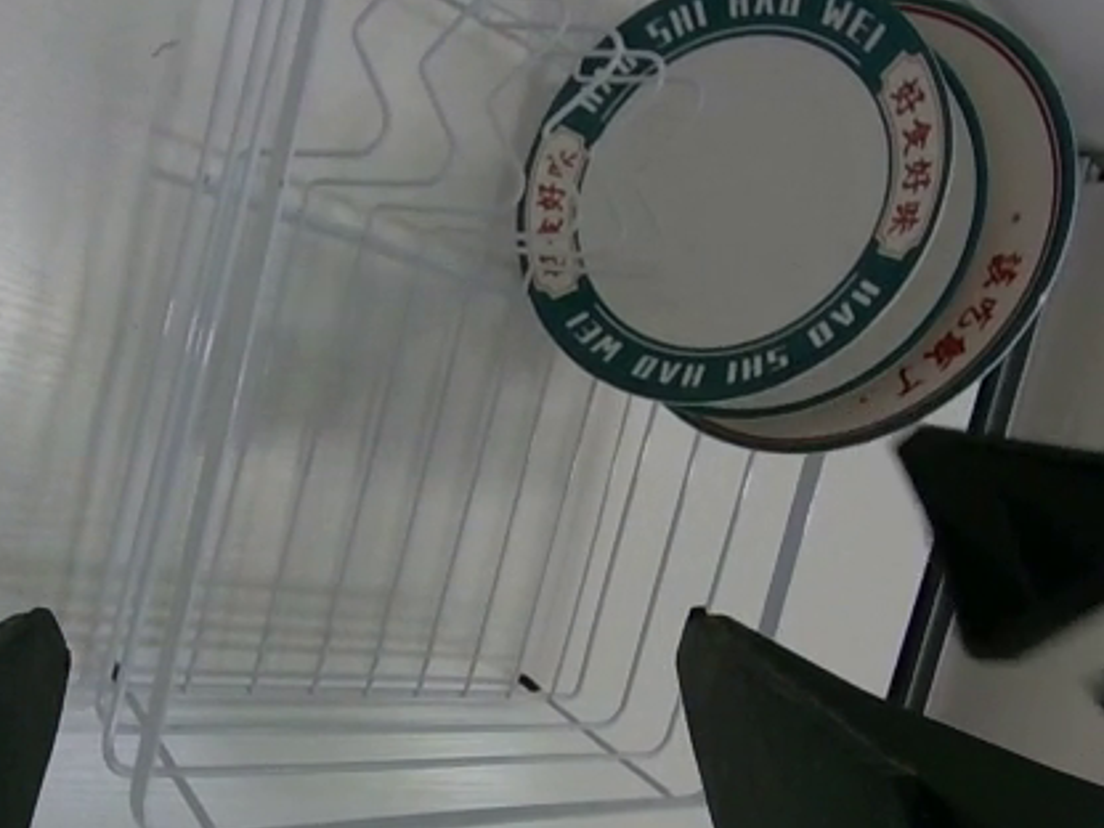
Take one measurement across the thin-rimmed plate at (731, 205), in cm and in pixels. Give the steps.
Physical size: about 17.7 cm
Edge pixels: (553, 101), (914, 267)
Size in the image = sqrt((914 - 553)^2 + (267 - 101)^2) = 397 px
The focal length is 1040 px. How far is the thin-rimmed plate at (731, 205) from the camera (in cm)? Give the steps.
Distance from the camera = focal length * physical size / size in the image = 1040 * 17.7 / 397 = 46.4 cm
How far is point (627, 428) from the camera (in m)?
0.565
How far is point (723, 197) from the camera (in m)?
0.450
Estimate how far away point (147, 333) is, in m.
0.391
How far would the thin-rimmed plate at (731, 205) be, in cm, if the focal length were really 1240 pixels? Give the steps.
Distance from the camera = focal length * physical size / size in the image = 1240 * 17.7 / 397 = 55.3 cm
